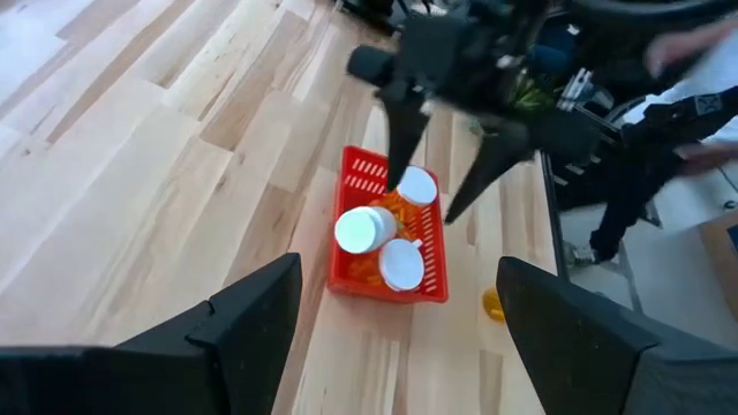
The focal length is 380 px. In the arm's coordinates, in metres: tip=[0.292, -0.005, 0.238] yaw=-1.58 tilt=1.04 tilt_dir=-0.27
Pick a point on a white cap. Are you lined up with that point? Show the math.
White cap: pixel (416, 189)
Going straight down, the gripper lands at: (258, 407)
Error right in the picture ~ 0.111 m
Error up in the picture ~ 0.194 m
Picture right, in the arm's axes = (cos(yaw), sin(yaw)) = (cos(-1.58), sin(-1.58)) = (-0.009, -1.000)
Picture up, in the arm's axes = (-sin(yaw), cos(yaw)) = (1.000, -0.009)
Move = error right * picture right + error up * picture up = 0.111 * (-0.009, -1.000) + 0.194 * (1.000, -0.009) = (0.193, -0.113) m
New position = tip + move = (0.292, -0.005) + (0.193, -0.113) = (0.485, -0.118) m
Distance to move = sqrt(0.193**2 + (-0.113)**2) = 0.224 m
Lined up (within 0.02 m)? 0.224 >= 0.02, so no
